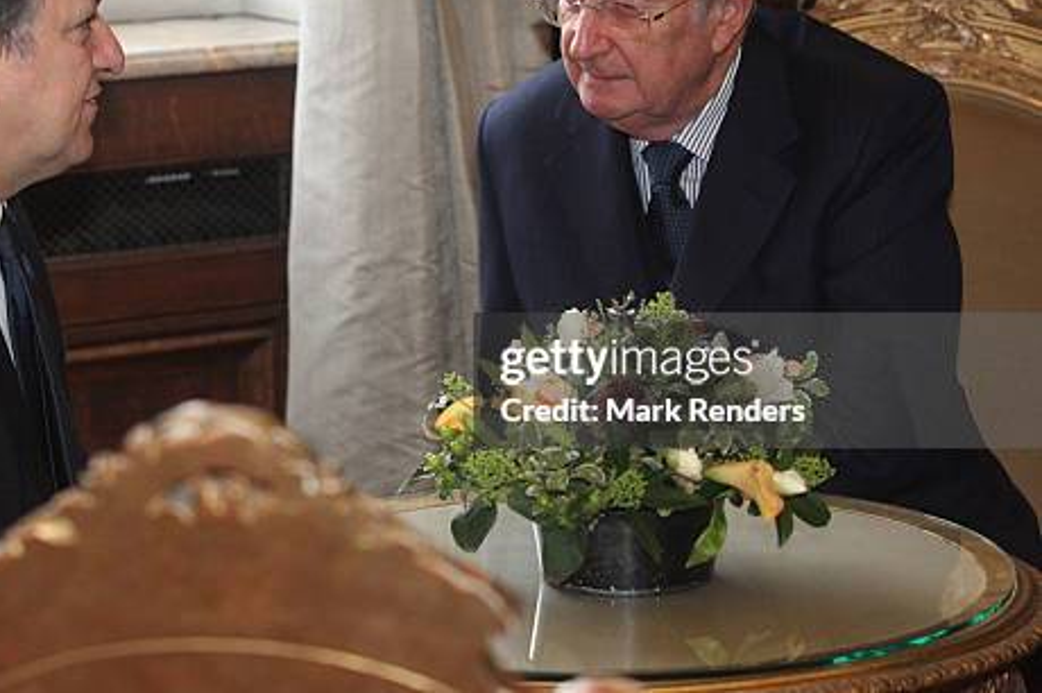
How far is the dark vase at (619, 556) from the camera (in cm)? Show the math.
Edge pixels: (545, 572), (714, 563)
Real size ≈ 16.1 cm
Apparent size = √((714 - 545)² + (572 - 563)²) = 169 px
Focal length ≈ 2500 px
Depth = focal length × real size / apparent size = 2500 × 16.1 / 169 = 238.2 cm
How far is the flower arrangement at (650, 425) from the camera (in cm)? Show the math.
Edge pixels: (421, 469), (830, 469)
Real size ≈ 38.3 cm
Apparent size = 830 - 421 = 409 px
Depth = focal length × real size / apparent size = 2500 × 38.3 / 409 = 234.1 cm
